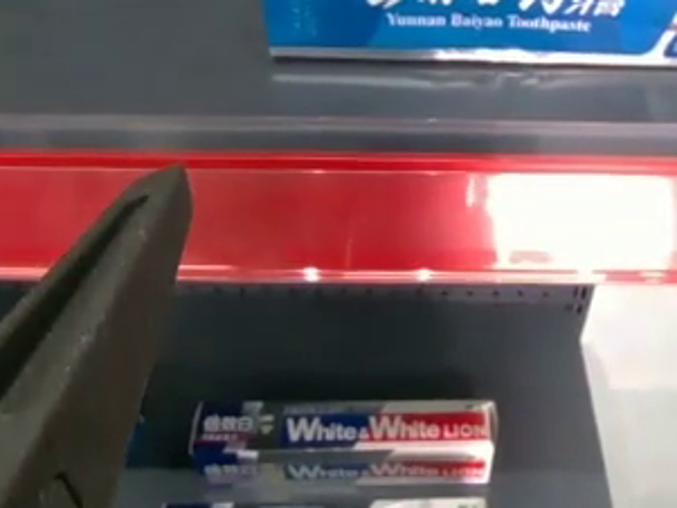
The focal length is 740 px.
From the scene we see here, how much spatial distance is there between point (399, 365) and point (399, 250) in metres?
0.423

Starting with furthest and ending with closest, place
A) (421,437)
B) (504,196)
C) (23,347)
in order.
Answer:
(421,437) > (504,196) > (23,347)

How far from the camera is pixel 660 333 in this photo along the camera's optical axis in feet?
4.188

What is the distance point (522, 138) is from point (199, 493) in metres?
0.447

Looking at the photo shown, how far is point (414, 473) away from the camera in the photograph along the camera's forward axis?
564 millimetres

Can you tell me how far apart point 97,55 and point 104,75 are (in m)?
0.015

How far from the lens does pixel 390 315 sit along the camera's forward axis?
673 mm

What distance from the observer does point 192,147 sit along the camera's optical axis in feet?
0.744

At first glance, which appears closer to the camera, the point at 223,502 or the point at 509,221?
the point at 509,221

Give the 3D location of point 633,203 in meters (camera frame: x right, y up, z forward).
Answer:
(0.092, 0.016, 0.219)

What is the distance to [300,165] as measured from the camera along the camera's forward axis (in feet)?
0.732

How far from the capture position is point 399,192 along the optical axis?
0.223 meters

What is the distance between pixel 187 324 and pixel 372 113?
49.1 centimetres

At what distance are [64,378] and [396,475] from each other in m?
0.511

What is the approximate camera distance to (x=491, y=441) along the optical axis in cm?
55.4

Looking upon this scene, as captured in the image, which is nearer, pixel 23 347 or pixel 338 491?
pixel 23 347

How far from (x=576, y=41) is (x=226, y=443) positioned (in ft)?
1.441

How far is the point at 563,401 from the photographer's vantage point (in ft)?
2.013

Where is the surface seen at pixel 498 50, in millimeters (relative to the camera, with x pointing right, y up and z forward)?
(54, 69, 239)

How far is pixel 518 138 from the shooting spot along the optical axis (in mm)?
216

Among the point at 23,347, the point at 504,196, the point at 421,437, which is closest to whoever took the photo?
the point at 23,347

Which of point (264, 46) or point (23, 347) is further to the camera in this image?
point (264, 46)

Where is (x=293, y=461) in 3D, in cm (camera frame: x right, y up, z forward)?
(-3.3, -15.8, 56.9)
